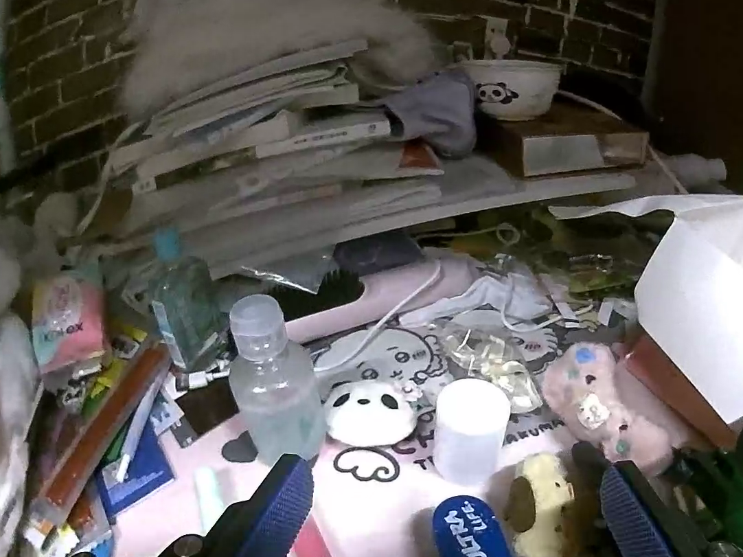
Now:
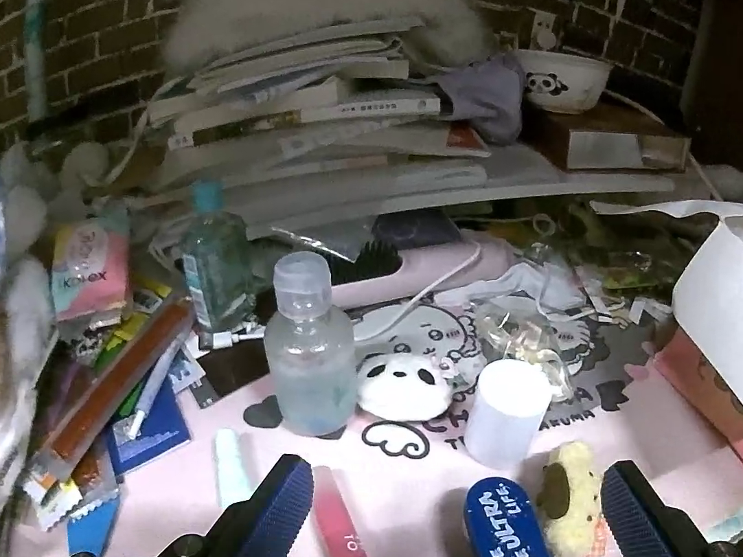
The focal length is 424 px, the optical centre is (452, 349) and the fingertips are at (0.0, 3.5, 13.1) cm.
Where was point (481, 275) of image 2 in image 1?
[444, 292]
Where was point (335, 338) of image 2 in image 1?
[295, 375]
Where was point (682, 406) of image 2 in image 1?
[656, 405]
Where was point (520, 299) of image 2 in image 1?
[485, 312]
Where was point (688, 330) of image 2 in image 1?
[649, 330]
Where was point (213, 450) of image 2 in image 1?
[195, 487]
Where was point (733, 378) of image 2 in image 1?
[699, 373]
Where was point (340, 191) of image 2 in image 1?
[298, 224]
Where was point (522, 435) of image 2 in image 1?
[486, 451]
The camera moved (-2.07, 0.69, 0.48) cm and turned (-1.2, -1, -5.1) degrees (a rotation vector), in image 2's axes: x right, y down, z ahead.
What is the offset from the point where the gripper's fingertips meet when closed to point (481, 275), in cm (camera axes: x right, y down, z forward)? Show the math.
In image 1: (444, 292)
Lens distortion: small
Corrected for the turn = (444, 292) rotated by (1.2, 1, 5.1) degrees = (457, 283)
Parallax in x = 457 − 481 = -24 px
Pixels from centre = 457 − 452 = 5 px
Depth = (focal length × move right − pixels from centre × move ahead) / parallax = (424 × (-2.07) − 5 × 0.48) / (-24) = (-877.68 − 2.4) / (-24) = -880.08 / (-24) = 36.7 cm
Right of the camera ≈ 2.5 cm
Down from the camera ≈ -6.6 cm
From the fingertips = (right, down, depth) − fingertips = (2.5, -6.6, 36.7) − (0.0, 3.5, 13.1) = (2.5, -10.1, 23.6) cm
Between the fingers? no
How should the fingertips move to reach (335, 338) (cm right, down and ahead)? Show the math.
In image 1: (295, 375)
Lens distortion: too large to triangulate
Depth ≈ 20.6 cm
Right of the camera = (x − centre x) × depth / focal length = (335 − 452) × 20.6 / 424 = -5.7 cm
Down from the camera = (y − centre y) × depth / focal length = (338 − 349) × 20.6 / 424 = -0.5 cm
From the fingertips = (right, down, depth) − fingertips = (-5.7, -0.5, 20.6) − (0.0, 3.5, 13.1) = (-5.7, -4.0, 7.5) cm
Between the fingers? no
